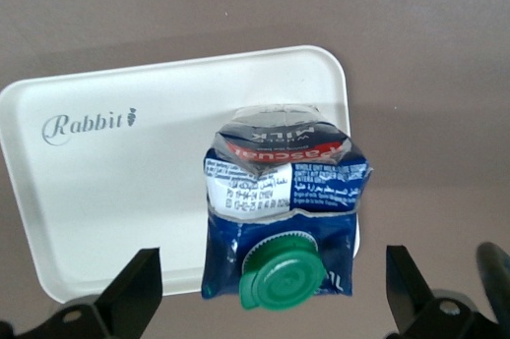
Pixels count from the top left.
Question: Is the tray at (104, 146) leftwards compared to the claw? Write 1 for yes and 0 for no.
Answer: 1

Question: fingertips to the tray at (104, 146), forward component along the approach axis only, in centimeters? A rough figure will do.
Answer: 18

